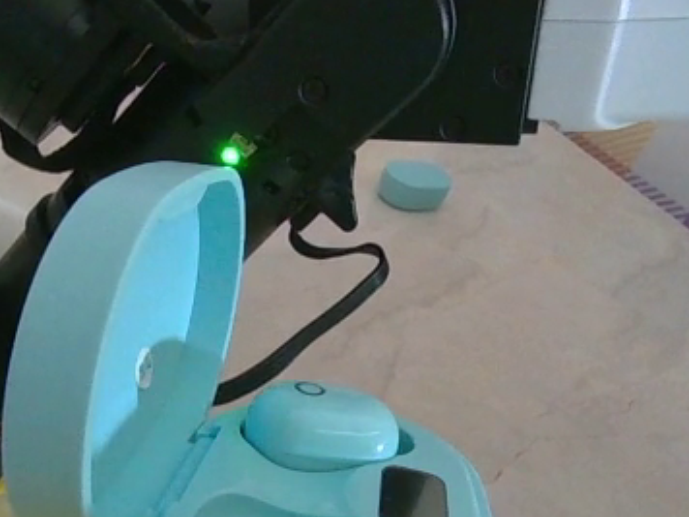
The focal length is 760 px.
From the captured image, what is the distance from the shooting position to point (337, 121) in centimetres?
17.6

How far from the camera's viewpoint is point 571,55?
175 millimetres

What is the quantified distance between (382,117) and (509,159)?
24.22 inches

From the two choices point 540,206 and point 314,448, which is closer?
point 314,448

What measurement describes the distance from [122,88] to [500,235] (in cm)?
45.5

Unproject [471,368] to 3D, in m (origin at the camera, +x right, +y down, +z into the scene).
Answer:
(0.078, 0.069, 0.469)

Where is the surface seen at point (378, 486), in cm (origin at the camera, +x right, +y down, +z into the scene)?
(0.4, 2.8, 9.1)

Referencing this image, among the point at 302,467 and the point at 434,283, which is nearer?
the point at 302,467

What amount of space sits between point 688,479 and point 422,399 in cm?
17.0

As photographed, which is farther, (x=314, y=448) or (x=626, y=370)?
(x=626, y=370)

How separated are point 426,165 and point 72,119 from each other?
17.60 inches

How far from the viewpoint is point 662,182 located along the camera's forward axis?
34.31 inches

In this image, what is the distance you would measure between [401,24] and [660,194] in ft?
2.596

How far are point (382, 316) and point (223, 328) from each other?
371mm

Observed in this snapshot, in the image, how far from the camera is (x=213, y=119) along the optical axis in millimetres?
184

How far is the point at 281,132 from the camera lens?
0.184 metres

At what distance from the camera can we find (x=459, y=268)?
56.3 cm

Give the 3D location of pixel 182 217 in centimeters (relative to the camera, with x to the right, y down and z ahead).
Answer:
(-2.1, -0.5, 9.9)

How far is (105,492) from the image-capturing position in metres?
0.083

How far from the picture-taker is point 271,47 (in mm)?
171

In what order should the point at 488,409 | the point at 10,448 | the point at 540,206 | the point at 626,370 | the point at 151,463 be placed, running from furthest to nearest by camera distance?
the point at 540,206 > the point at 626,370 > the point at 488,409 > the point at 151,463 > the point at 10,448

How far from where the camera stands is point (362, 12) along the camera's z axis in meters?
0.162

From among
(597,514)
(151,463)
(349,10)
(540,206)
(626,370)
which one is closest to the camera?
(151,463)
